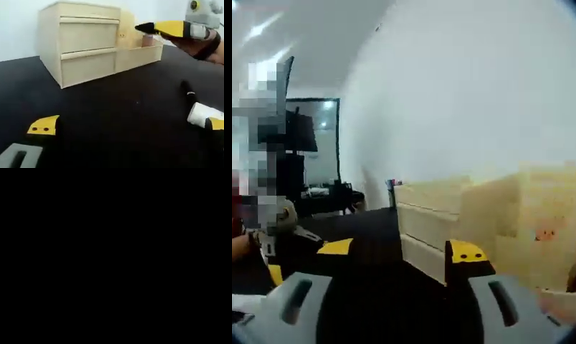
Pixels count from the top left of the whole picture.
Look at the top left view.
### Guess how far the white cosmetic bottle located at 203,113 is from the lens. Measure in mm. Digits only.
125

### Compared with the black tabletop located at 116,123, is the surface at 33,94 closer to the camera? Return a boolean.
false

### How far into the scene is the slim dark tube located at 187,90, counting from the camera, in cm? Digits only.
22.3

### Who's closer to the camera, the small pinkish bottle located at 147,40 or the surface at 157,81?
surface at 157,81

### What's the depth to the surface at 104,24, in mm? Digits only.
233

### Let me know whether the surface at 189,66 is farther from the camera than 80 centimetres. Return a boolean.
false

